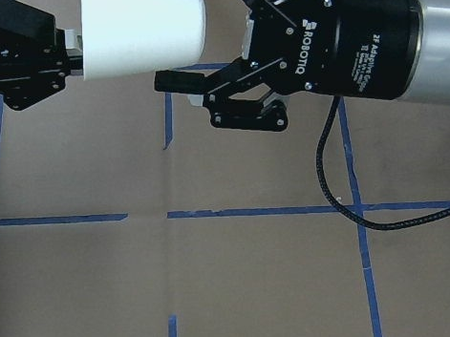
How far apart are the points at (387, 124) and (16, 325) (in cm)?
56.7
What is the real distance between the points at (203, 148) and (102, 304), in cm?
25.8
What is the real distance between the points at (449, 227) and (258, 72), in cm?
49.8
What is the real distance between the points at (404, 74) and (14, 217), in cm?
57.6
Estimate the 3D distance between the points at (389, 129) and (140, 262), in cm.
38.9
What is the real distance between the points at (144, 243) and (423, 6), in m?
0.490
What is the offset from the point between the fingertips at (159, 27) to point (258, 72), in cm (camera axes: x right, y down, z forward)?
7.2, 3.3, -0.1
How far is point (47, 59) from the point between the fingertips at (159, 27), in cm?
8.5
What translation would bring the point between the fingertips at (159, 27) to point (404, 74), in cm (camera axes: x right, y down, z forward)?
16.8, 4.0, -2.4
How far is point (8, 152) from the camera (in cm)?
94.1
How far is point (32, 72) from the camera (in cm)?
50.8
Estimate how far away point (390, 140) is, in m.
0.912
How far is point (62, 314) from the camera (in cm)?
83.5
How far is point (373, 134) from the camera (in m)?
0.915
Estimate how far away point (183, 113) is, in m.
0.949
